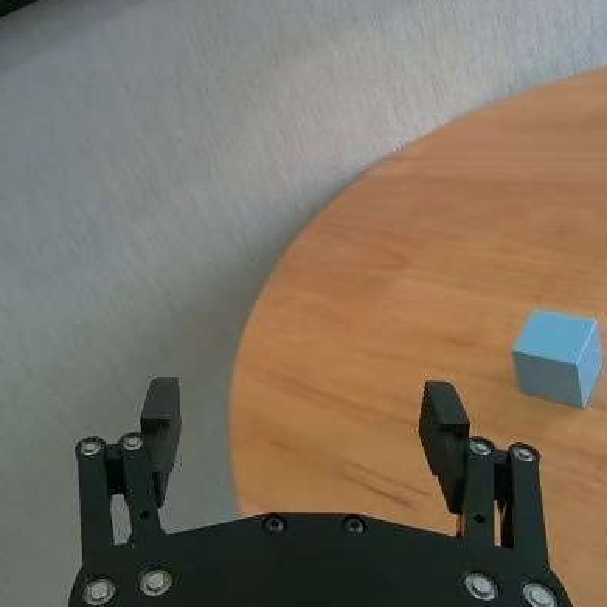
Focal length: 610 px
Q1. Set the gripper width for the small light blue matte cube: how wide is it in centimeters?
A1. 4.4

